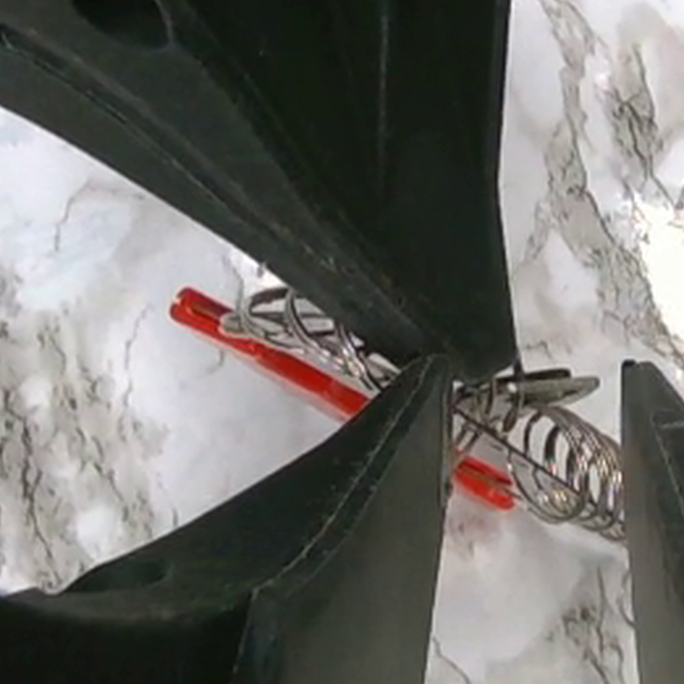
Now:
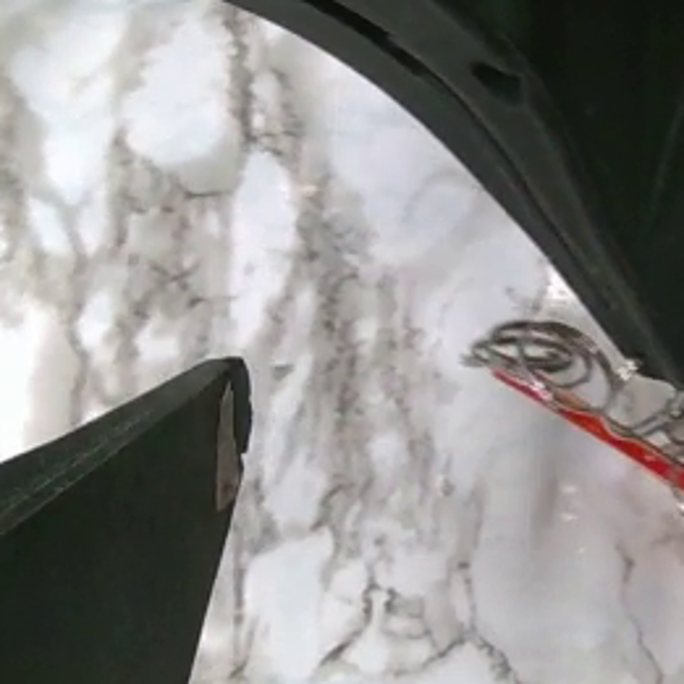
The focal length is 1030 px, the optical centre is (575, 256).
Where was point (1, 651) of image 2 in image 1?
on the gripper
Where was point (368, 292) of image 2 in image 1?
[26, 348]
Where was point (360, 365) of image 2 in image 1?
[37, 437]
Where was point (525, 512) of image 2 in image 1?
hidden
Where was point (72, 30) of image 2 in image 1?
out of view
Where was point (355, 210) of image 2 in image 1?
out of view
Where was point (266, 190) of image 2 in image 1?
out of view
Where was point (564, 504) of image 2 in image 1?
hidden
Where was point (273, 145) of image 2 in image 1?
out of view
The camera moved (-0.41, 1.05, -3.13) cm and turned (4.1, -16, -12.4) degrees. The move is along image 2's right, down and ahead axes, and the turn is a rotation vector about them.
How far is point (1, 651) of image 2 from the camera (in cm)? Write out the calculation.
Same point in image 1: it moves with the camera, so can't triangulate
Depth by eye: about 8.6 cm
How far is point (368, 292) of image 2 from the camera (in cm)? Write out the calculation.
Same point in image 1: (26, 348)
Lens distortion: small
Without the rotation = (26, 348) rotated by (-4.1, 16, 12.4) degrees = (338, 330)
Parallax in y = 330 - 292 = 38 px
Pixels from centre = 330 - 256 = 74 px
Depth = (focal length * move down - pixels from centre * move ahead) / parallax = (1030 * 1.05 - 74 * (-3.13)) / 38 = (1081.5 - (-231.62)) / 38 = 1313.12 / 38 = 34.6 cm
